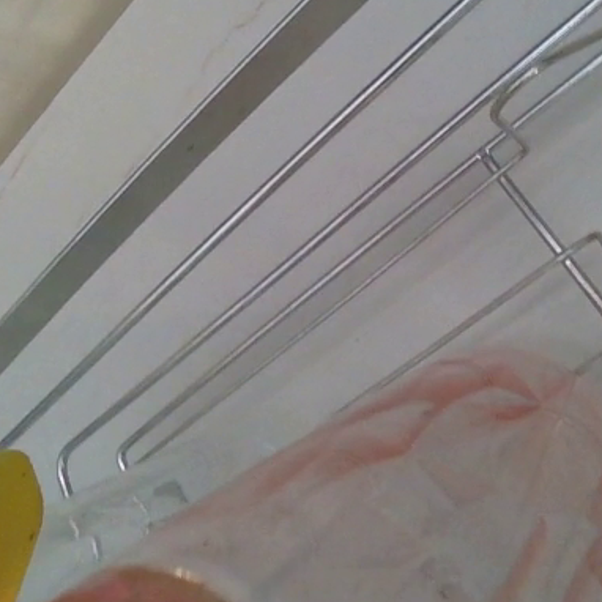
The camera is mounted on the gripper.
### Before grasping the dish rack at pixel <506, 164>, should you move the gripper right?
Yes

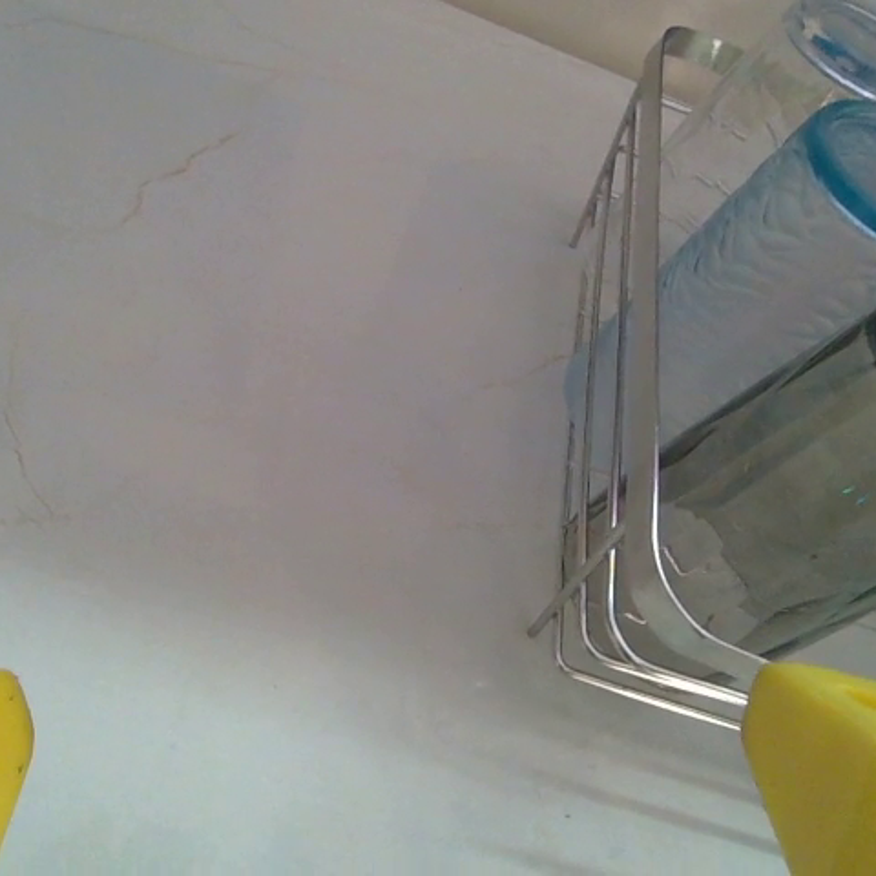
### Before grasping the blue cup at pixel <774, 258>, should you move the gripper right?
Yes

